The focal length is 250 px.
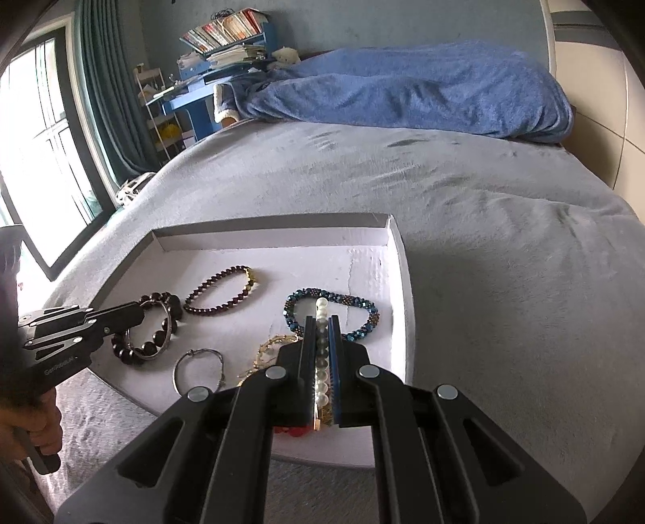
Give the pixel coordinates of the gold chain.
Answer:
(267, 348)

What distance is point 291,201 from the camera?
1.095 ft

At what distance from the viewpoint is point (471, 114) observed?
0.573m

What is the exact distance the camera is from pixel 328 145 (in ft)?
1.654

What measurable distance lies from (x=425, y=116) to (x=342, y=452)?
2.810ft

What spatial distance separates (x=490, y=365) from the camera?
0.128 m

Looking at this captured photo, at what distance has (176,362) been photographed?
6.36 inches

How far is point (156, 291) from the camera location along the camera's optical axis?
0.230 meters

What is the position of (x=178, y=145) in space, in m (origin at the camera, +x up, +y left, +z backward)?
(1.033, 1.218, -1.724)

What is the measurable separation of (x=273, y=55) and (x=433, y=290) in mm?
1690

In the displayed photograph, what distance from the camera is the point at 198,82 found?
41.71 inches

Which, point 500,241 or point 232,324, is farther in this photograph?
point 500,241

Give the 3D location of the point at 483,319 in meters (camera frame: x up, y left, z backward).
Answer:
(-0.042, -0.124, -0.155)

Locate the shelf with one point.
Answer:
(225, 32)

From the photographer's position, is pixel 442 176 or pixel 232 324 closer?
pixel 232 324

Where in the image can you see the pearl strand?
(321, 310)

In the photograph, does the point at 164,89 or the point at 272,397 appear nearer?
the point at 272,397

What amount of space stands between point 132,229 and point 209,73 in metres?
1.206

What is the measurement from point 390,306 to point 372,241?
71 millimetres

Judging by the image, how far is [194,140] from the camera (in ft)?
5.262
